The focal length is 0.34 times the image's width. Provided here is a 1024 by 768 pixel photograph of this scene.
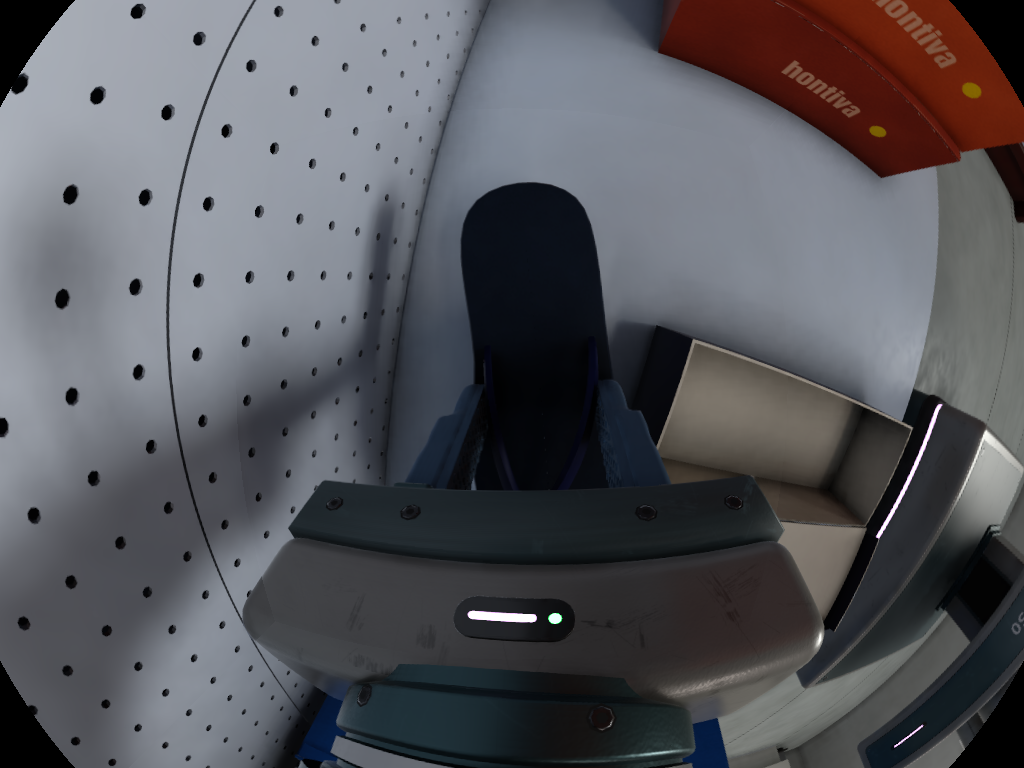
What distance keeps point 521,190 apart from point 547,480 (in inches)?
5.74

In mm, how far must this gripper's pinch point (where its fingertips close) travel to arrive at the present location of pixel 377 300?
131

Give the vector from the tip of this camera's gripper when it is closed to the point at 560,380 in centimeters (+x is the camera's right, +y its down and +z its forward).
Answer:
(0.9, -1.0, 0.3)

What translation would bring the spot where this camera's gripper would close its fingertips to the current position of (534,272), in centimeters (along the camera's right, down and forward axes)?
(-0.3, -5.9, -0.9)

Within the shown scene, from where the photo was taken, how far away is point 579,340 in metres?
0.160

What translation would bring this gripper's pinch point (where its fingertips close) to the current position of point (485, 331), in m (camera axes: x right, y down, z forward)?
(-0.026, -0.033, 0.001)

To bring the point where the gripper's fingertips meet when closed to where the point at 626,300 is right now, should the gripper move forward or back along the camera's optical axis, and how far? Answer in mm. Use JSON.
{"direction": "forward", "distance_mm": 74}

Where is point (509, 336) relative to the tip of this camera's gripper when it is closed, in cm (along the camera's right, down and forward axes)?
(-1.5, -3.0, 0.0)

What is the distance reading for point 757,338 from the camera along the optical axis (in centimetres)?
23.1

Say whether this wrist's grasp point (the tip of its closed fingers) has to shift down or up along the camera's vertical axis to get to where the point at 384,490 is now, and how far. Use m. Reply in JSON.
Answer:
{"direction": "down", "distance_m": 0.018}

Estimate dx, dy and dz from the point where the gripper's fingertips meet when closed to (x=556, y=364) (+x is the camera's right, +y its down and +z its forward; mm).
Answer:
(7, -17, 2)

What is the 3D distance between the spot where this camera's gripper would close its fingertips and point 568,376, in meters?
0.018

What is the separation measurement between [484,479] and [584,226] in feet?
0.452

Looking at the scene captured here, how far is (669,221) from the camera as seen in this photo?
0.715 ft

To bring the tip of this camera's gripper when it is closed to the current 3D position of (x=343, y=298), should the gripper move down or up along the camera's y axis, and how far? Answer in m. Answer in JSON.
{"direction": "up", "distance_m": 0.055}

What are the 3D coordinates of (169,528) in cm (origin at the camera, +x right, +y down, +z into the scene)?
(-12.2, 5.2, 7.4)

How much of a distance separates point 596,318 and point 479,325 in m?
0.055

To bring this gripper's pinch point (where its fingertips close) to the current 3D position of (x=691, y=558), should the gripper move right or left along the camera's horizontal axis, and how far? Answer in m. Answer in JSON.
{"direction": "right", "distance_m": 0.019}

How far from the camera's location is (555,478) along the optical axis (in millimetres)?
181

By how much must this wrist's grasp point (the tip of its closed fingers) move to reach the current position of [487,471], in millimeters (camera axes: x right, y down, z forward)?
(-27, 39, 20)
